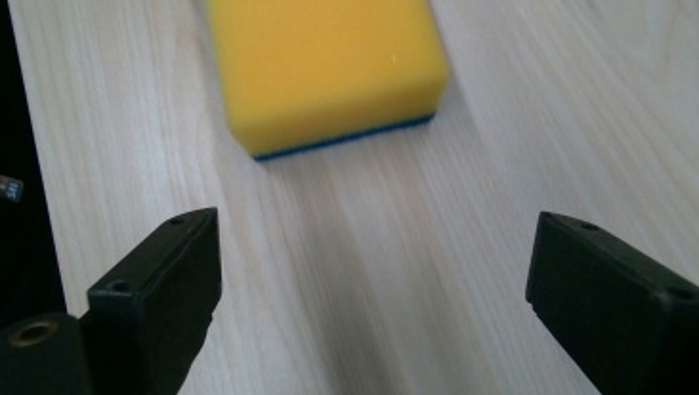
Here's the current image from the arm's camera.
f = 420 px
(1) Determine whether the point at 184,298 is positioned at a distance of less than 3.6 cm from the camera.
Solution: Nope.
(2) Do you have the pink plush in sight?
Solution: Nope.
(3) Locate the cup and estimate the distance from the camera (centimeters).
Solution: Not in frame.
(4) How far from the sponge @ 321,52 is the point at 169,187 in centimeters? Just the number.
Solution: 7.8
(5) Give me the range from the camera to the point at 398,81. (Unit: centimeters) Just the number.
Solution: 12.5
